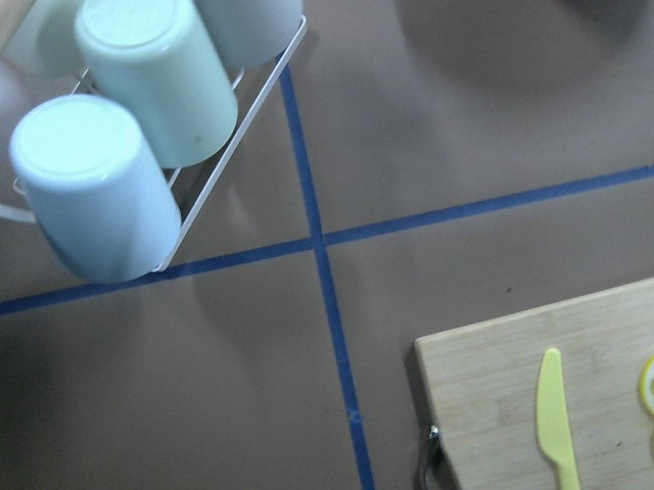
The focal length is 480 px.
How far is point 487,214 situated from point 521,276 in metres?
0.052

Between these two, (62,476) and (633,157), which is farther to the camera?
(633,157)

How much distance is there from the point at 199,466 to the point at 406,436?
0.486 feet

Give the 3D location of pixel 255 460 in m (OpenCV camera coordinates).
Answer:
(-0.051, 0.152, 0.338)

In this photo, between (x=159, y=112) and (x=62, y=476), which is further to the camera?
(x=62, y=476)

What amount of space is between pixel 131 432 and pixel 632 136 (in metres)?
0.433

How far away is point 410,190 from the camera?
0.357 metres

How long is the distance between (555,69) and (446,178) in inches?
4.79

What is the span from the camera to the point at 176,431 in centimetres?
33.9

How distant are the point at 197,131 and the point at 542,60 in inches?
10.79

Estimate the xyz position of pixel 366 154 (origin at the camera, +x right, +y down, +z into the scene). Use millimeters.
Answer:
(29, -70, 358)

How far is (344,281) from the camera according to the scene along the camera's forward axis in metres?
0.350

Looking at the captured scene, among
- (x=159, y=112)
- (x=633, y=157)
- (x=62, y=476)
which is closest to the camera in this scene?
(x=159, y=112)

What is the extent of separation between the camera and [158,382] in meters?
0.342

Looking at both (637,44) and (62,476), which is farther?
(637,44)

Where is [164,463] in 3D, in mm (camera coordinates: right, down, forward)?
(-116, 154, 337)

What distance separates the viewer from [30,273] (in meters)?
0.346

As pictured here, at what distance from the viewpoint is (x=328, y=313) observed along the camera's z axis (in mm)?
347

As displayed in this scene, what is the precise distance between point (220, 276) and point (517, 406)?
0.758 ft

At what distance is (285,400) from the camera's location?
1.120 feet

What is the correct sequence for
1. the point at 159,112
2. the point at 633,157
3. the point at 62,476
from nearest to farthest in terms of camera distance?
1. the point at 159,112
2. the point at 62,476
3. the point at 633,157

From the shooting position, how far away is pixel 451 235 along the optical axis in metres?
0.355

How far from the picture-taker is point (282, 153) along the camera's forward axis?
14.04 inches
